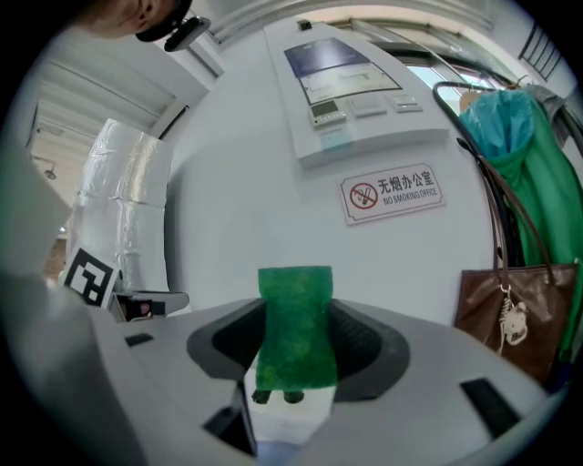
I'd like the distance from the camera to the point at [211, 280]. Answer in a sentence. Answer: The point at [211, 280] sits about 40.7 centimeters away.
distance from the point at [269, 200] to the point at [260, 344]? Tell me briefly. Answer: Just about 33.6 centimeters.
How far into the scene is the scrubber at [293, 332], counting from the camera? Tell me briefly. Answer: Approximately 9.8 centimeters.
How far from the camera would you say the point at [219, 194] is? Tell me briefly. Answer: Estimated at 44.3 centimeters.
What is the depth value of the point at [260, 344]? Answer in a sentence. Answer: It's roughly 9.8 centimeters from the lens.
